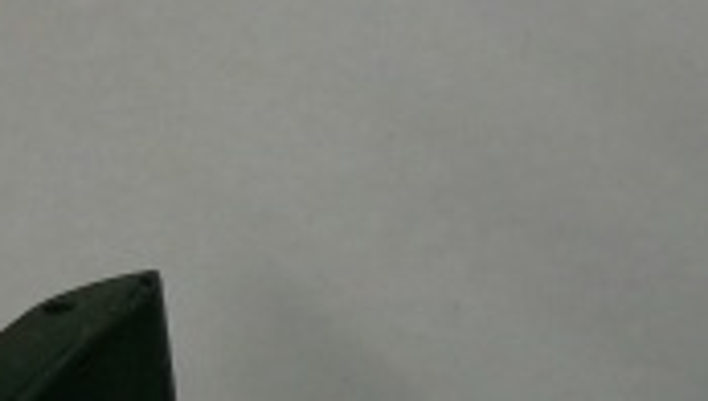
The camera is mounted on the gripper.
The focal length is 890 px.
> Figure out whether pixel (x=673, y=288) or pixel (x=558, y=55) is nearer the camera.
pixel (x=673, y=288)
> Please report the distance between the lens and pixel (x=47, y=272).
~12.6 centimetres
> What's the distance from my viewpoint to pixel (x=529, y=186)?
~13.0 centimetres
> Pixel (x=337, y=321) vs pixel (x=472, y=34): is the first one nearer the camera?
yes
> Any idea how far pixel (x=337, y=321) is from pixel (x=529, y=186)?
~3.5 centimetres
> What's the length of the vector from pixel (x=689, y=120) to pixel (x=673, y=288)?
~3.0 centimetres
> What's the distance to pixel (x=689, y=120) from the camera position?
~13.5 centimetres
> Give the 3D distance separating pixel (x=472, y=34) and pixel (x=558, y=55).
~1.4 centimetres
